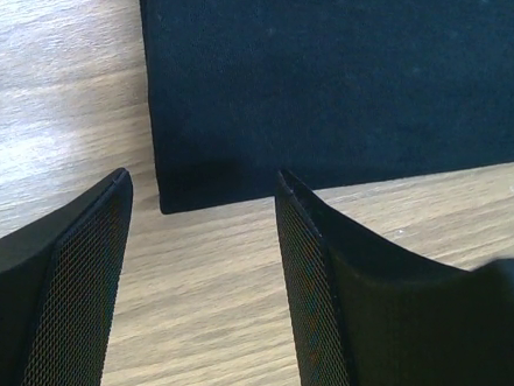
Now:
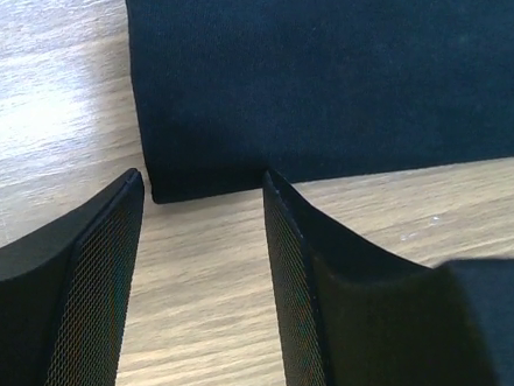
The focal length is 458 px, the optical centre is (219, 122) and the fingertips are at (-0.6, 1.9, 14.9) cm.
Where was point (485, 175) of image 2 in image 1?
[440, 192]
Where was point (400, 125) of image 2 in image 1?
[369, 140]
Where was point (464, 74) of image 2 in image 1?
[418, 98]
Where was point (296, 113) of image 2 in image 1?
[284, 130]
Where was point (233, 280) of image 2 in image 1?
[225, 292]
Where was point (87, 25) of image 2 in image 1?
[108, 60]
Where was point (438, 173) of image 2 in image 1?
[401, 189]
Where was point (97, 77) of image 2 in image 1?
[114, 104]
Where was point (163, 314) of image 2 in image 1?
[161, 327]
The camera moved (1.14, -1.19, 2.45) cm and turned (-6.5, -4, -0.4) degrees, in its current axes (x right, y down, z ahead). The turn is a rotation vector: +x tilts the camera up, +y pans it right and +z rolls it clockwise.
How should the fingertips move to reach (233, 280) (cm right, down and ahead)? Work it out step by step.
Match in image 1: (225, 292)
Lens distortion: small
Without the rotation = (225, 292) rotated by (6.5, 4, 0.4) degrees = (255, 236)
Disparity in y = 236 - 280 = -44 px
Pixels from centre = 236 - 122 = 114 px
Depth = (focal length · move down - pixels from centre · move ahead) / disparity = (458 · (-1.19) - 114 · 2.45) / (-44) = (-545.02 - 279.3) / (-44) = -824.32 / (-44) = 18.7 cm
Right of the camera = (x - centre x) · depth / focal length = (233 - 219) · 18.7 / 458 = 0.6 cm
Down from the camera = (y - centre y) · depth / focal length = (280 - 122) · 18.7 / 458 = 6.5 cm
From the fingertips = (right, down, depth) - fingertips = (0.6, 6.5, 18.7) - (-0.6, 1.9, 14.9) = (1.2, 4.6, 3.8) cm
Between the fingers? no
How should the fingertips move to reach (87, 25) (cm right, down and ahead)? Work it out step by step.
Match in image 1: (108, 60)
Lens distortion: small
Without the rotation = (108, 60) rotated by (6.5, 4, 0.4) degrees = (140, 7)
Disparity in x = 140 - 87 = 53 px
Pixels from centre = 140 - 219 = -79 px
Depth = (focal length · move right - pixels from centre · move ahead) / disparity = (458 · 1.14 - (-79) · 2.45) / 53 = (522.12 - (-193.55)) / 53 = 715.67 / 53 = 13.5 cm
Right of the camera = (x - centre x) · depth / focal length = (87 - 219) · 13.5 / 458 = -3.9 cm
Down from the camera = (y - centre y) · depth / focal length = (25 - 122) · 13.5 / 458 = -2.9 cm
From the fingertips = (right, down, depth) - fingertips = (-3.9, -2.9, 13.5) - (-0.6, 1.9, 14.9) = (-3.3, -4.8, -1.4) cm
Between the fingers? no
